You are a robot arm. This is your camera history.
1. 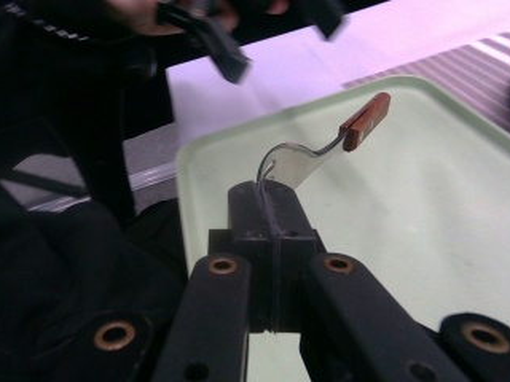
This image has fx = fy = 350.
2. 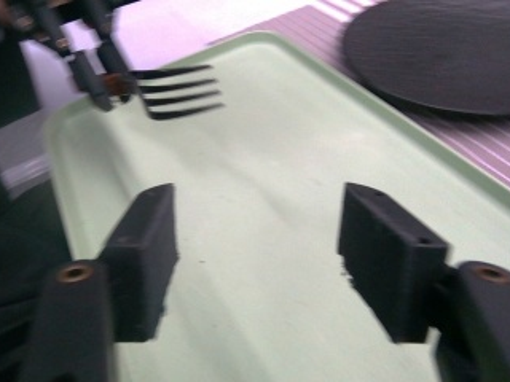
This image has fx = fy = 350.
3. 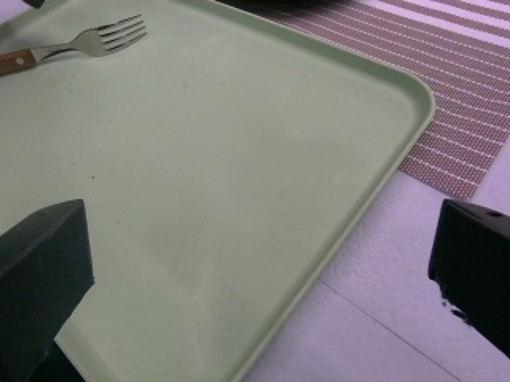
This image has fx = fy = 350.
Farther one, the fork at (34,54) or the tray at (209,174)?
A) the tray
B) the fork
B
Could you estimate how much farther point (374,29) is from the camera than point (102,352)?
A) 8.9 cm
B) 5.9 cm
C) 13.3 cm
C
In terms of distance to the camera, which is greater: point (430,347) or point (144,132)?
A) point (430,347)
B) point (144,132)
B
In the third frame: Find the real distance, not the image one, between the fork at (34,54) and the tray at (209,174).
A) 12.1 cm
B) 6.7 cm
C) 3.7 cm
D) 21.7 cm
D
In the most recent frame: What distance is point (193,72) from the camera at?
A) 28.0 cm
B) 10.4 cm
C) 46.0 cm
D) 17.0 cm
A
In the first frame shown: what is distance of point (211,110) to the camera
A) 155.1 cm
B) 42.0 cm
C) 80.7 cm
B
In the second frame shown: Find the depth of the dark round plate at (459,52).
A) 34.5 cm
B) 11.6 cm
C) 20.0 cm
A
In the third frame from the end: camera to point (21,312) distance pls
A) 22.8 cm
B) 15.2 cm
A
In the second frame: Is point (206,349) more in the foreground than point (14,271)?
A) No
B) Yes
B
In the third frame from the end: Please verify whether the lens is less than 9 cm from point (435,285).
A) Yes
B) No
B
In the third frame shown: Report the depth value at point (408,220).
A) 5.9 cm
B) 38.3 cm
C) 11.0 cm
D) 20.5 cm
D
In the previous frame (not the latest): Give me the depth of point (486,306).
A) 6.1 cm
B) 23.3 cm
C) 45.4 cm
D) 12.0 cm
A
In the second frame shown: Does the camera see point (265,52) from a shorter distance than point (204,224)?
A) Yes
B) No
B
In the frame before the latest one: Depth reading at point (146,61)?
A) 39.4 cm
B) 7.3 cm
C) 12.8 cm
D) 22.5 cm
A
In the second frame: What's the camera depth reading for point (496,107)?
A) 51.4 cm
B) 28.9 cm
B
